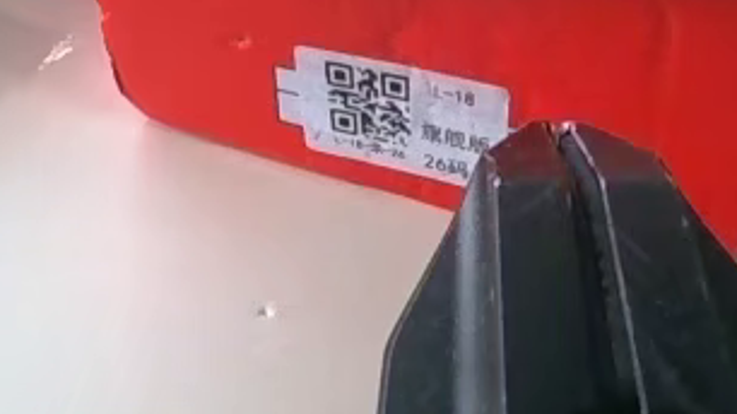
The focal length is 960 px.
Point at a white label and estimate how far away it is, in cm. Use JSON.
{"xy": [386, 114], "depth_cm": 16.5}
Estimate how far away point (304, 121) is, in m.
0.17
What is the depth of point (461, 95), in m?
0.16
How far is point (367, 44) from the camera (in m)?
0.17
